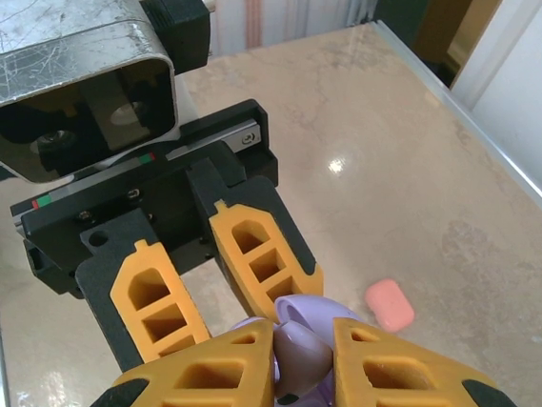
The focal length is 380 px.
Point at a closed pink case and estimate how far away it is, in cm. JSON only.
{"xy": [390, 304], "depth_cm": 44.1}
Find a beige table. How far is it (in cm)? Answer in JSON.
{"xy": [457, 166], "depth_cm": 59.6}
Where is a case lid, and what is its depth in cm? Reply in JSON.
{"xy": [324, 311], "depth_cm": 10.1}
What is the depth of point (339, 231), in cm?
51.0
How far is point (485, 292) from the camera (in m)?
0.484
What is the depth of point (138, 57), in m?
0.076
